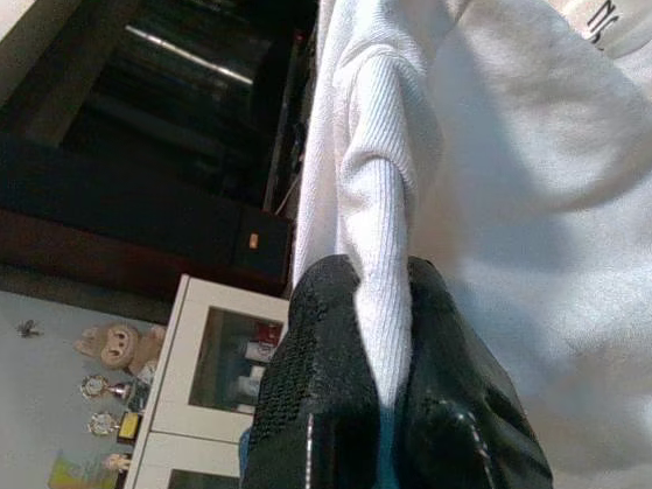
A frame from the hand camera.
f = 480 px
Q1. For the log: distance between the surface at (386, 363) and the surface at (542, 44)?
A1. ~0.087 m

Q2. For the log: distance between the surface at (309, 271) and the surface at (646, 197)?
A2. ~0.088 m

Q3. For the log: distance between the surface at (386, 392) and the surface at (623, 377)?
A3. ~0.078 m

Q4. I need to know which is nearer the camera, the surface at (524, 5) or the surface at (386, 392).
A4. the surface at (386, 392)

Q5. What's the depth to the surface at (646, 197)?
A5. ~0.112 m

Q6. Does the gap between the lens and the surface at (542, 44) exceed 0.09 m?
A6. yes

Q7. How far does the surface at (309, 271) lie from the point of view of this shot?
A7. ~0.076 m

Q8. Quick one: depth of the surface at (386, 363)?
A8. ~0.062 m

